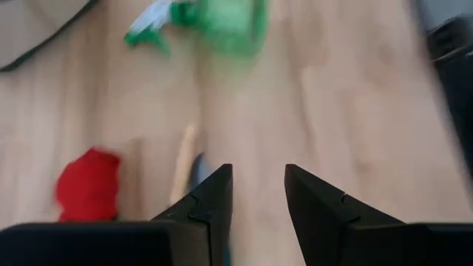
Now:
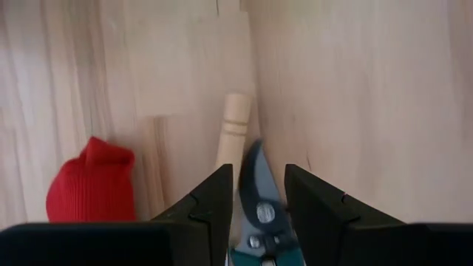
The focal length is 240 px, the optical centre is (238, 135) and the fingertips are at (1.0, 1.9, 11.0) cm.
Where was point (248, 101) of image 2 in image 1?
[197, 131]
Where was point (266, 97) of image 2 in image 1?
[208, 130]
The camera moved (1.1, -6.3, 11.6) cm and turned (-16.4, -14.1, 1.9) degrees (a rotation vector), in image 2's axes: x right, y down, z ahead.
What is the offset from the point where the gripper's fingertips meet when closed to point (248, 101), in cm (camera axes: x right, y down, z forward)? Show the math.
Same point in image 1: (197, 131)
Lens distortion: small
Corrected for the turn = (197, 131) rotated by (16.4, 14.1, -1.9) degrees = (255, 61)
Shift in y = 61 - 101 = -40 px
Pixels from centre = 61 - 135 = -74 px
Depth = (focal length * move down - pixels from centre * move ahead) / shift = (240 * (-6.3) - (-74) * 11.6) / (-40) = (-1512 - (-858.4)) / (-40) = -653.6 / (-40) = 16.3 cm
Right of the camera = (x - centre x) * depth / focal length = (248 - 238) * 16.3 / 240 = 0.7 cm
Down from the camera = (y - centre y) * depth / focal length = (101 - 135) * 16.3 / 240 = -2.3 cm
From the fingertips = (right, down, depth) - fingertips = (0.7, -2.3, 16.3) - (1.0, 1.9, 11.0) = (-0.3, -4.2, 5.3) cm
Would the fingertips close on that exact spot? no
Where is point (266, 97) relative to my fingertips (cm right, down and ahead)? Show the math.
Same point in image 1: (208, 130)
Lens distortion: small
Corrected for the turn = (208, 130) rotated by (16.4, 14.1, -1.9) degrees = (266, 59)
Shift in y = 59 - 97 = -38 px
Pixels from centre = 59 - 135 = -76 px
Depth = (focal length * move down - pixels from centre * move ahead) / shift = (240 * (-6.3) - (-76) * 11.6) / (-38) = (-1512 - (-881.6)) / (-38) = -630.4 / (-38) = 16.6 cm
Right of the camera = (x - centre x) * depth / focal length = (266 - 238) * 16.6 / 240 = 1.9 cm
Down from the camera = (y - centre y) * depth / focal length = (97 - 135) * 16.6 / 240 = -2.6 cm
From the fingertips = (right, down, depth) - fingertips = (1.9, -2.6, 16.6) - (1.0, 1.9, 11.0) = (0.9, -4.5, 5.6) cm
Would the fingertips close on that exact spot? no
